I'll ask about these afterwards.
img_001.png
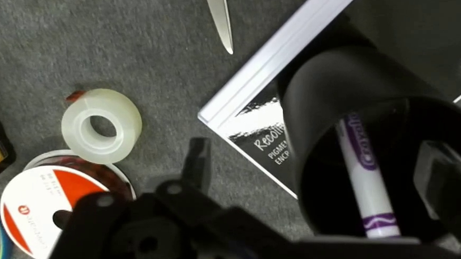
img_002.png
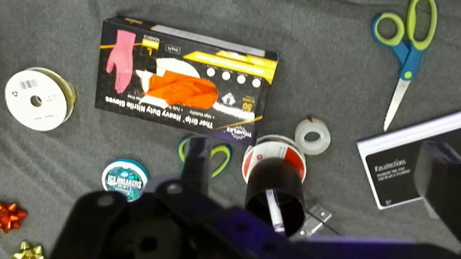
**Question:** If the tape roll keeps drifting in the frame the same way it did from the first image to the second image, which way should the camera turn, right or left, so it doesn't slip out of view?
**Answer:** Right.

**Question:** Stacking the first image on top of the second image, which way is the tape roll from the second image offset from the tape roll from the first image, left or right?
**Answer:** Right.

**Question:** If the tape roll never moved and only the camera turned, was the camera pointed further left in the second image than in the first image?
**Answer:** Yes.

